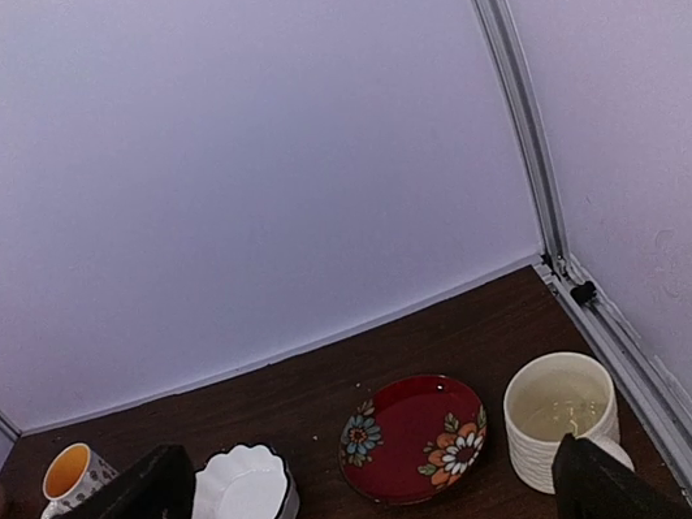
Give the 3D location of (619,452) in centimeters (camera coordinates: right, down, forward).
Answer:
(19.2, 14.0, 25.2)

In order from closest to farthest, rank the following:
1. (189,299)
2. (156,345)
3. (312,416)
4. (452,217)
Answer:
1. (312,416)
2. (452,217)
3. (189,299)
4. (156,345)

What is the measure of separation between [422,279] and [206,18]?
448 millimetres

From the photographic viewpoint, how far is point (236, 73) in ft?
1.584

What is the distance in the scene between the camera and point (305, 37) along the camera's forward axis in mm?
466

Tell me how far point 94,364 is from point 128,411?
0.337 feet

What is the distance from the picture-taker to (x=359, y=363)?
572mm

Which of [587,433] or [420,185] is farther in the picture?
[420,185]

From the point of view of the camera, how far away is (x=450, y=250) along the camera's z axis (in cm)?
60.1

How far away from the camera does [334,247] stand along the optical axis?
59.5 centimetres

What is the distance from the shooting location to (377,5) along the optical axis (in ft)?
1.476

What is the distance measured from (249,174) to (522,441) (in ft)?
1.414

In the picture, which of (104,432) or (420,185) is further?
(104,432)

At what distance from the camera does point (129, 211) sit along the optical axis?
561 millimetres

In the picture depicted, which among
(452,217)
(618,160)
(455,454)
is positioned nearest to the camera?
(618,160)

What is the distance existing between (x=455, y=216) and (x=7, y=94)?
2.178 ft

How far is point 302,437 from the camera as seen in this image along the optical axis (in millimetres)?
501

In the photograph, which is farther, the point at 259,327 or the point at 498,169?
the point at 259,327

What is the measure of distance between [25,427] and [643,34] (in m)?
1.233

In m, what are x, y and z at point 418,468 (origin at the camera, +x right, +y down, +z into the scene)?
(0.068, 0.205, 0.395)

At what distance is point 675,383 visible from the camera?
0.348 meters

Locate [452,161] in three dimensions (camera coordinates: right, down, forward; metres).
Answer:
(0.135, -0.124, 0.542)

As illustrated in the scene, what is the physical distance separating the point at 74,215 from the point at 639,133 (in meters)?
0.687
